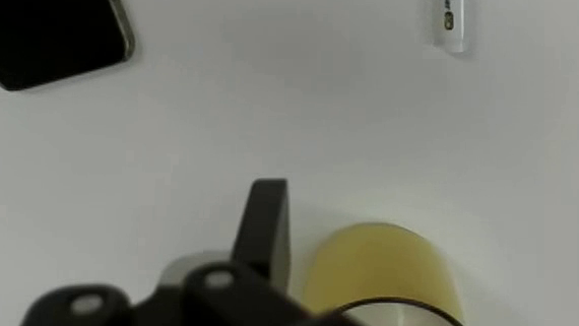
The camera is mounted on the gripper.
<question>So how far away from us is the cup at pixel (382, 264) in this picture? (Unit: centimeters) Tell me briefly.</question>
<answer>The cup at pixel (382, 264) is at a depth of 37.0 cm.</answer>
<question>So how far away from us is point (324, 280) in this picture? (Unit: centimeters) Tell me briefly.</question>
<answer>Point (324, 280) is at a depth of 37.6 cm.</answer>
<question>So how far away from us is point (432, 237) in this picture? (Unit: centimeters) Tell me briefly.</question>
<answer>Point (432, 237) is at a depth of 42.2 cm.</answer>
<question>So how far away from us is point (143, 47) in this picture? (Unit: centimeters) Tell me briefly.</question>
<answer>Point (143, 47) is at a depth of 38.8 cm.</answer>
